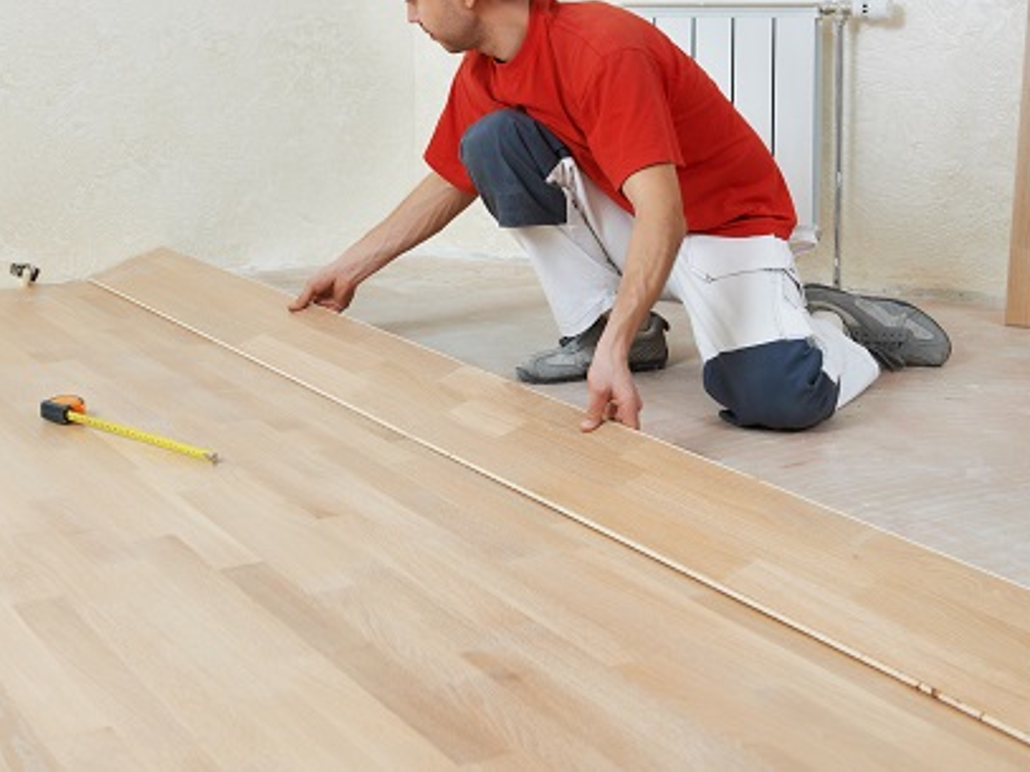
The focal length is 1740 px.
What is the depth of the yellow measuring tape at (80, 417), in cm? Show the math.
Opposite edges: (39, 409), (216, 454)
True size ≈ 31.7 cm
Size in the image = √((216 − 39)² + (454 − 409)²) = 183 px
Depth = focal length × true size ÷ size in the image = 1740 × 31.7 ÷ 183 = 301.4 cm
